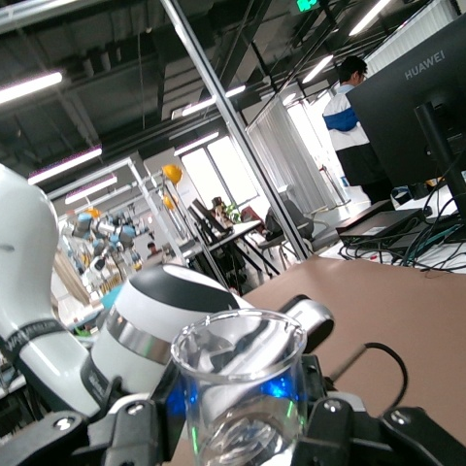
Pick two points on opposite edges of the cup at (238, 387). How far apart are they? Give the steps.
Real span: about 4.3 cm
Opposite edges: (183, 387), (302, 387)
Span in the image = 302 - 183 = 119 px
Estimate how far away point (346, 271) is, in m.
1.068
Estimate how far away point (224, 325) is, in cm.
16.7
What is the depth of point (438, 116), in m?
0.841
